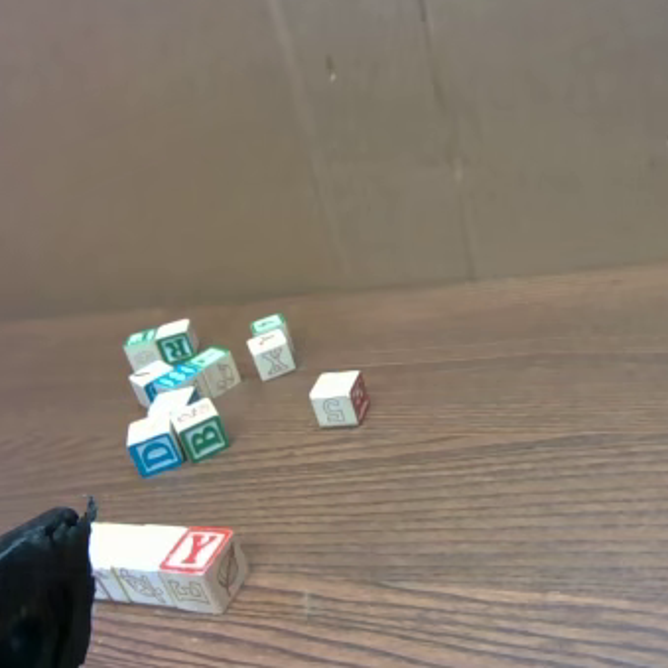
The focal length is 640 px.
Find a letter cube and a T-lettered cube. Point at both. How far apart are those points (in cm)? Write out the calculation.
Letter cube: pixel (154, 452), depth ≈ 45.6 cm
T-lettered cube: pixel (339, 393), depth ≈ 45.4 cm
Gap in the image plane ≈ 14.0 cm
Depth gap = 45.6 − 45.4 = 0.2 cm
Straight-line distance = √(gap in the image plane² + depth gap²) = √(14.0² + 0.2²) = 14.0 cm
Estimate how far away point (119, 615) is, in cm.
34.6
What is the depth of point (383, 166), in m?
0.626
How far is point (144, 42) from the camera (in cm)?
64.1
